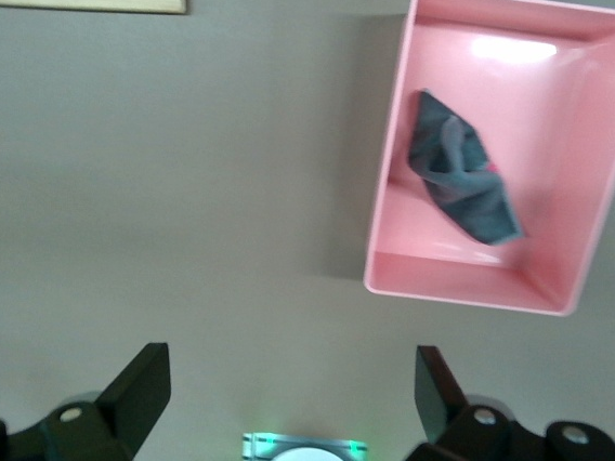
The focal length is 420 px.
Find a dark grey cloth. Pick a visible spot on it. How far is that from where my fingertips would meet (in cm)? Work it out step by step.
Where the fingertips would meet: at (296, 355), depth ≈ 16.4 cm
Dark grey cloth: at (447, 155), depth ≈ 45.3 cm
Forward = object depth - fingertip depth = 45.3 - 16.4 = 28.9 cm
Right of the fingertips ≈ 14.4 cm
Down from the fingertips ≈ -11.1 cm
Total distance = √(forward² + right² + down²) = √(28.9² + 14.4² + (-11.1)²) = 34.1 cm
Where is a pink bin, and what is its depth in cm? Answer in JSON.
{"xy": [549, 77], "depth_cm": 50.5}
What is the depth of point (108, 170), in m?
0.547
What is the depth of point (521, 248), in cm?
56.6
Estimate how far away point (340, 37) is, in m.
0.498
